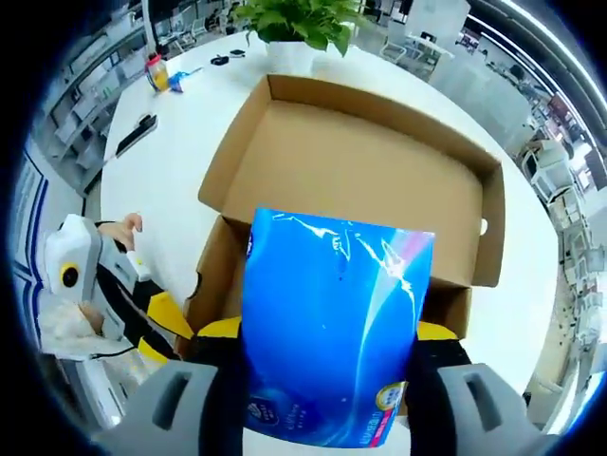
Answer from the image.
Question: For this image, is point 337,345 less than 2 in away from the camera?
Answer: nope

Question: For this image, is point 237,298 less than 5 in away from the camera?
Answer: nope

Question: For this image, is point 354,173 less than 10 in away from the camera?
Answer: yep

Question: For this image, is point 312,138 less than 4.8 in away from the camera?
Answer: nope

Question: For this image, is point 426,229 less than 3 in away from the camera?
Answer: nope

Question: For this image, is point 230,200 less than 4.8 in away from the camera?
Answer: nope

